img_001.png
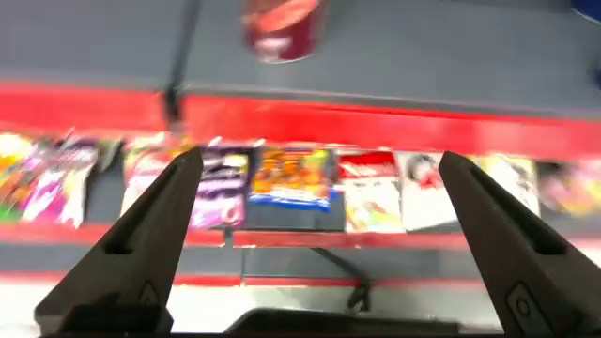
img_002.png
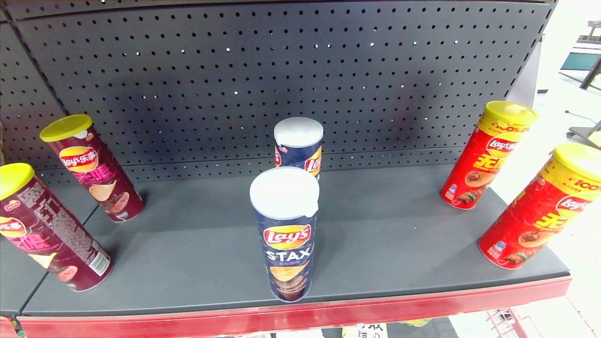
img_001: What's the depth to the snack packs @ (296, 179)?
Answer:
60.5 centimeters
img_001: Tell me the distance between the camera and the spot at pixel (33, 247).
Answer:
56.2 centimeters
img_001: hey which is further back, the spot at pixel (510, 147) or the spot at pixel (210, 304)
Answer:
The spot at pixel (210, 304)
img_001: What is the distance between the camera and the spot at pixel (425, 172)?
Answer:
65.1 centimeters
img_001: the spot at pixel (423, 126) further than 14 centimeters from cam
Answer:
Yes
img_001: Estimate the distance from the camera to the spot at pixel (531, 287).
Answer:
7.8 centimeters
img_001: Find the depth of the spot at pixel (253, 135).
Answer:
24.7 centimeters
